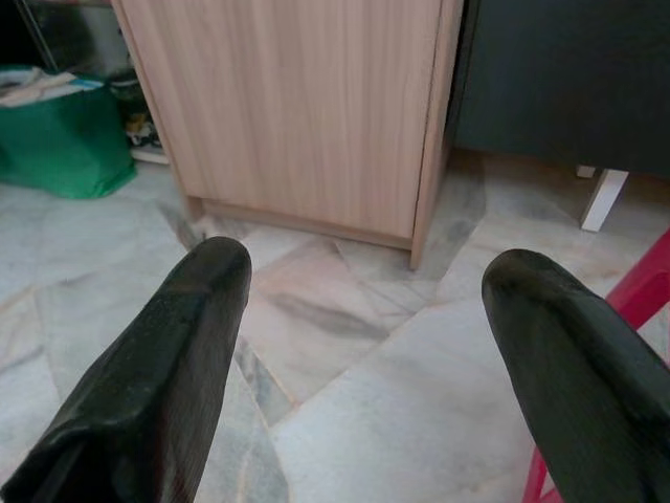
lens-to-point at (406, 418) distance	69.8 centimetres
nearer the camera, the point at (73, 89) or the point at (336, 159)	the point at (336, 159)
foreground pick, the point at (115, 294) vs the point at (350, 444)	the point at (350, 444)
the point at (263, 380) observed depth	75.6 centimetres
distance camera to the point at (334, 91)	72.1 centimetres
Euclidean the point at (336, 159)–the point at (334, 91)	13.5 centimetres
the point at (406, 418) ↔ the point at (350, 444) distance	10.3 centimetres
